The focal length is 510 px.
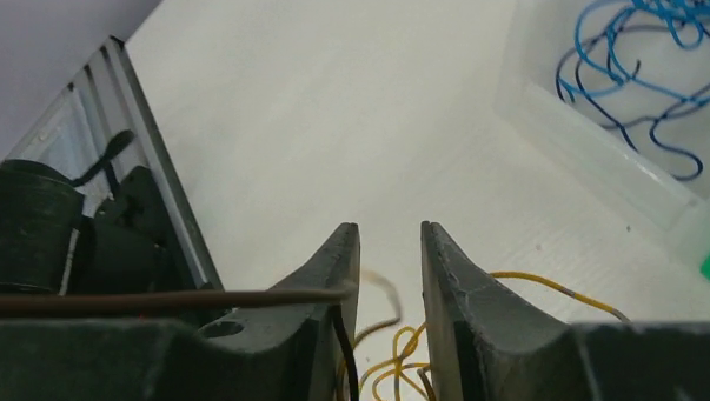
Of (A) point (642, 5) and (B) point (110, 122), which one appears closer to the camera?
(A) point (642, 5)

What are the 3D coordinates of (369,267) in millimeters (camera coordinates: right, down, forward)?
(9, 40, 312)

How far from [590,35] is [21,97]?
2.013ft

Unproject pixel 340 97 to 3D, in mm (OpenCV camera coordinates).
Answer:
(-10, -75, 365)

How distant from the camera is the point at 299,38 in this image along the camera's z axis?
0.408m

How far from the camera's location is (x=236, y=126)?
42.1cm

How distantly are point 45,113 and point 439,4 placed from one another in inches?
19.76

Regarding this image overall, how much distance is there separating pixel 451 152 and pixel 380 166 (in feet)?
0.162

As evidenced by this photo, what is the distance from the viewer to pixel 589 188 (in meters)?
0.251

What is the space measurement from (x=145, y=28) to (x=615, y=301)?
0.523m

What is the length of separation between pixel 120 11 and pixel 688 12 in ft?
1.842

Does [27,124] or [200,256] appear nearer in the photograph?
[200,256]

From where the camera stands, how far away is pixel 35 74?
58.7 cm

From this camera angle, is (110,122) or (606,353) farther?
(110,122)

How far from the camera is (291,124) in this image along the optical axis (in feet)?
1.265

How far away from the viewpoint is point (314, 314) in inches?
3.24

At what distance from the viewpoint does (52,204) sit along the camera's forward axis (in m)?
0.320

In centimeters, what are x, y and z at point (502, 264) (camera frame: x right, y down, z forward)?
(7.8, 3.4, 26.7)

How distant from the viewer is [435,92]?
0.321 meters

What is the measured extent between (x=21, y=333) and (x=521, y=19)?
0.744 feet

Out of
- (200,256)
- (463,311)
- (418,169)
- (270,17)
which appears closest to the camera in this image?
(463,311)

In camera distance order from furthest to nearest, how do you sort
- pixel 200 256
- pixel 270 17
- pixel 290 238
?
pixel 270 17
pixel 200 256
pixel 290 238

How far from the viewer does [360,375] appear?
29.6cm
